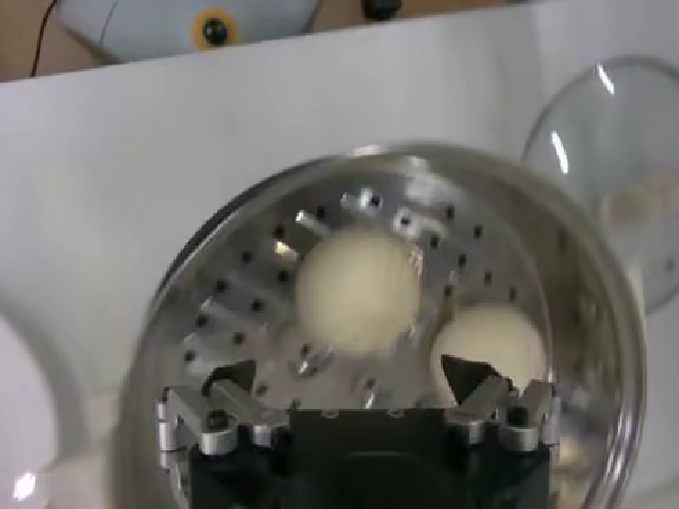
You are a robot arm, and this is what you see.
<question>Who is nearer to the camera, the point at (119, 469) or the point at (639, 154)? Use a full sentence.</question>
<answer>Between the point at (119, 469) and the point at (639, 154), the one more in the foreground is the point at (119, 469).</answer>
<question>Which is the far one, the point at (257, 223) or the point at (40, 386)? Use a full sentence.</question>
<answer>Between the point at (257, 223) and the point at (40, 386), the one lying at greater depth is the point at (40, 386).</answer>
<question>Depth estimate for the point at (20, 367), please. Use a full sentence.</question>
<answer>The z-distance from the camera to the point at (20, 367) is 357 millimetres.</answer>
